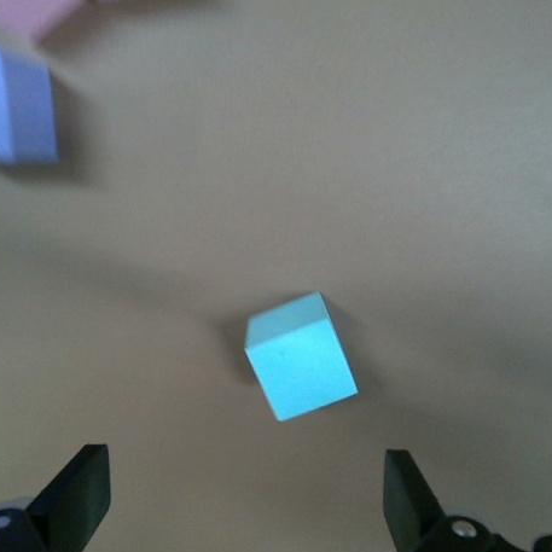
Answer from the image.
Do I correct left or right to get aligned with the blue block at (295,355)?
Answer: right
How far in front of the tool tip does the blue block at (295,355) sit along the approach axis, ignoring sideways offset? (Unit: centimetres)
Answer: 15.4cm
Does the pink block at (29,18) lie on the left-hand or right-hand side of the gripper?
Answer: left
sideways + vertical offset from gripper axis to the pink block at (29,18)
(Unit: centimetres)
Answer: left by 14.2cm, then up by 22.1cm
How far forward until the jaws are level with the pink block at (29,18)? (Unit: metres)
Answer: 0.141m
